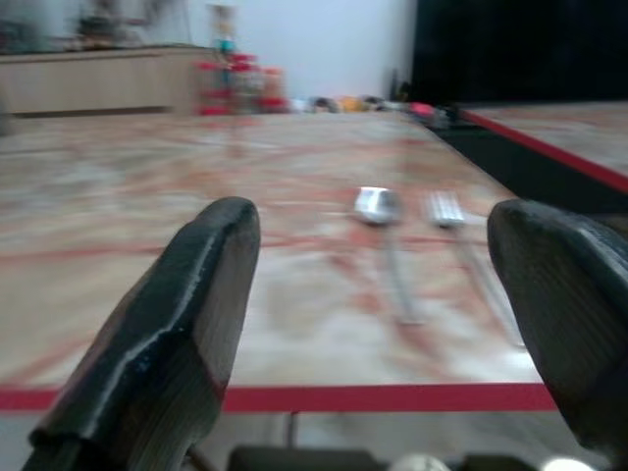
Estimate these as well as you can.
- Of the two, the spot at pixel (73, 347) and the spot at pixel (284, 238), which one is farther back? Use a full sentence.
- In terms of distance to the camera, between the spot at pixel (73, 347) and the spot at pixel (284, 238) the larger belongs to the spot at pixel (284, 238).
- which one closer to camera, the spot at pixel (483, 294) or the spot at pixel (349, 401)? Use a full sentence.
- Measured from the camera, the closer of the spot at pixel (483, 294) and the spot at pixel (349, 401) is the spot at pixel (349, 401).
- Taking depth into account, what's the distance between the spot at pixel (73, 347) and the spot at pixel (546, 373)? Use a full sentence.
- The Euclidean distance from the spot at pixel (73, 347) to the spot at pixel (546, 373) measures 23 centimeters.
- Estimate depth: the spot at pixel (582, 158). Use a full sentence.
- From the viewpoint of this photo, the spot at pixel (582, 158) is 54 centimeters away.
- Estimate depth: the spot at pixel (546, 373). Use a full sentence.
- From the viewpoint of this photo, the spot at pixel (546, 373) is 8 centimeters away.
